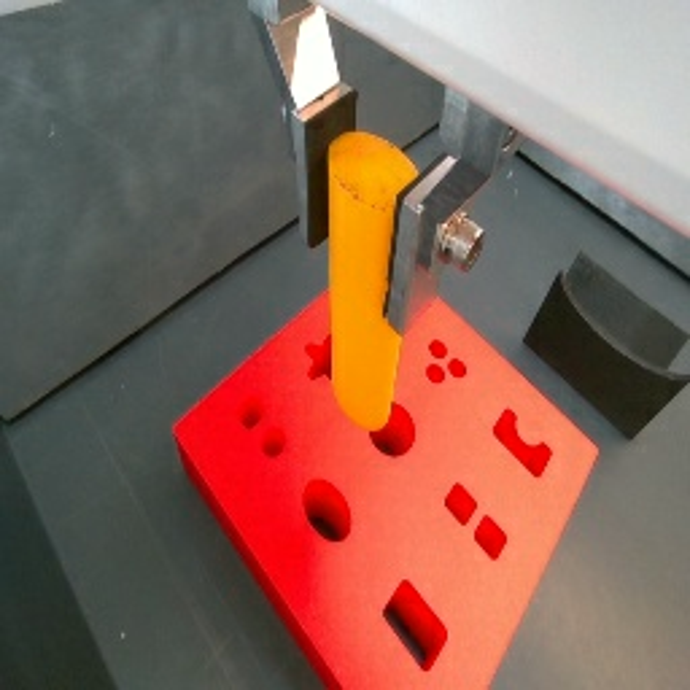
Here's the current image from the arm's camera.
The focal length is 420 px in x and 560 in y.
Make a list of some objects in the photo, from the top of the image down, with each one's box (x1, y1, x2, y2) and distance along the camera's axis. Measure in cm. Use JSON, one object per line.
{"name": "black curved block", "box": [526, 253, 690, 437], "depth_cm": 37.4}
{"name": "red block with holes", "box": [175, 296, 596, 690], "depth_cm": 27.3}

